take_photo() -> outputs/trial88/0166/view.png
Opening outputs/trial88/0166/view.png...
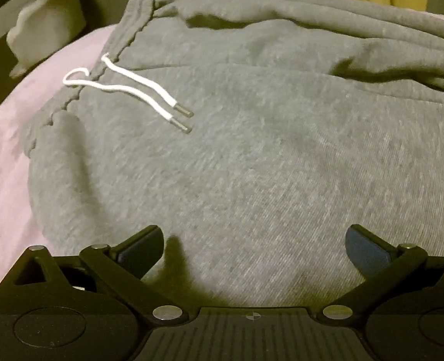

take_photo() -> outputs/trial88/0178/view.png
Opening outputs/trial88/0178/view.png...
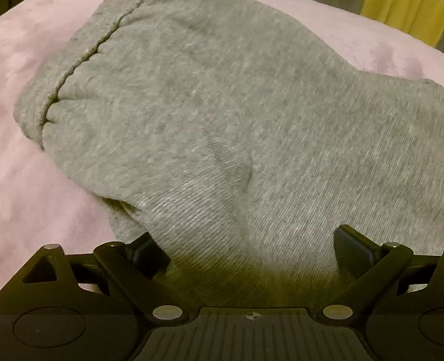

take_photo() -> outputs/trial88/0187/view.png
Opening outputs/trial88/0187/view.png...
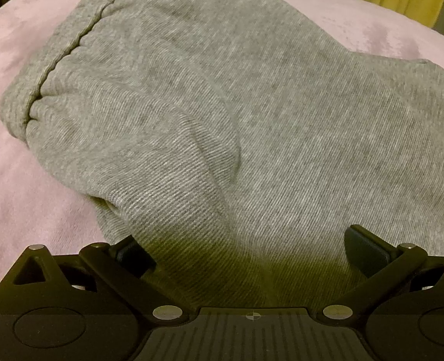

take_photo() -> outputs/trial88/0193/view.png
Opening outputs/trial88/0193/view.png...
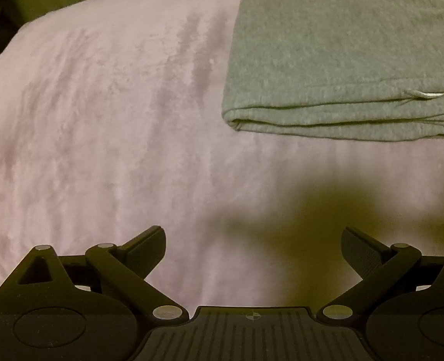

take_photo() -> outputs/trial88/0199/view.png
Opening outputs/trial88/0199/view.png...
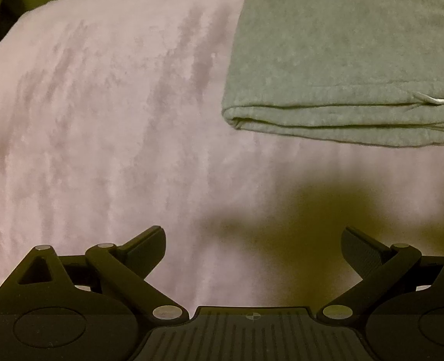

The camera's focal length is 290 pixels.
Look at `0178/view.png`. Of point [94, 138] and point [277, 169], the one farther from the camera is point [277, 169].
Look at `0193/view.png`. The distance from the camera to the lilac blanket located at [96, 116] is 37.8 cm.
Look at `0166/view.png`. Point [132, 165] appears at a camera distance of 21.9 cm.
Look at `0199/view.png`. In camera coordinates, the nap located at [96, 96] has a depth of 36.4 cm.
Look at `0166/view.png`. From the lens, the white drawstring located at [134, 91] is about 27.5 cm away.
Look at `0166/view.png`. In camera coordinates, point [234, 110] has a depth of 22.0 cm.
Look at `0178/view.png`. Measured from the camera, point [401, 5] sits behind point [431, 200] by 56.8 cm.
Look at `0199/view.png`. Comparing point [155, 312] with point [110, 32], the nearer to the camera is point [155, 312].
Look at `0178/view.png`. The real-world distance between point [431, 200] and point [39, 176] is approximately 26.9 cm.
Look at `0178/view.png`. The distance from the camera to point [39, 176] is 17.6 cm.
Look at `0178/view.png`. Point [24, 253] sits 14.7 cm from the camera.
